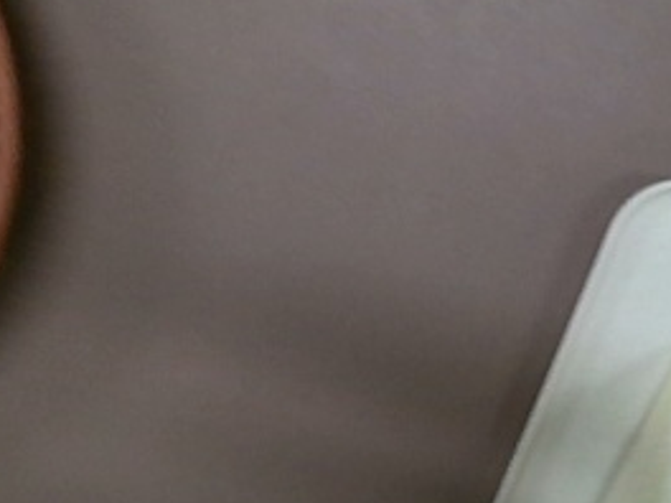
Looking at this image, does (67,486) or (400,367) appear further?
(67,486)

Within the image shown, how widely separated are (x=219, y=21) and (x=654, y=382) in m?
0.26

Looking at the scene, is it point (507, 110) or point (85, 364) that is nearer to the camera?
point (507, 110)

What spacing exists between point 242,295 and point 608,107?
0.633 feet

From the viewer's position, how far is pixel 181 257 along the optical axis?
0.48 meters

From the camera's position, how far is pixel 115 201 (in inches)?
18.96

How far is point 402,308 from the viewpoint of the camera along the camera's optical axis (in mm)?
468

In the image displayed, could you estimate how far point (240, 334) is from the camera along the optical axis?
481 millimetres

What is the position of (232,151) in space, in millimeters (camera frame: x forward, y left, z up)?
(471, 48, 47)

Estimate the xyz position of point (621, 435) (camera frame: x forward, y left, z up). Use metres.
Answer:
(0.458, -0.135, -0.087)

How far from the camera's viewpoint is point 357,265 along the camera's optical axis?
1.539 feet

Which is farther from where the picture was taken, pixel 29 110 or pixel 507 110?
pixel 29 110

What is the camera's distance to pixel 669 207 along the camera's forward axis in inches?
17.45

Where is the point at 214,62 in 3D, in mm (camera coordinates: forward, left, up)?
(467, 56, 89)

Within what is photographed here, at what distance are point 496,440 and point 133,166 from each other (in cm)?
21.8

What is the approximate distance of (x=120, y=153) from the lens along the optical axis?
478mm

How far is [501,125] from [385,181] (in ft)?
0.20

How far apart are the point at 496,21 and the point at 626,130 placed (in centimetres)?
7.7

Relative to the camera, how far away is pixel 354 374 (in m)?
0.47

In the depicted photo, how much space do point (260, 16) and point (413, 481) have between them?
233 mm

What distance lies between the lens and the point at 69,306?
491 millimetres
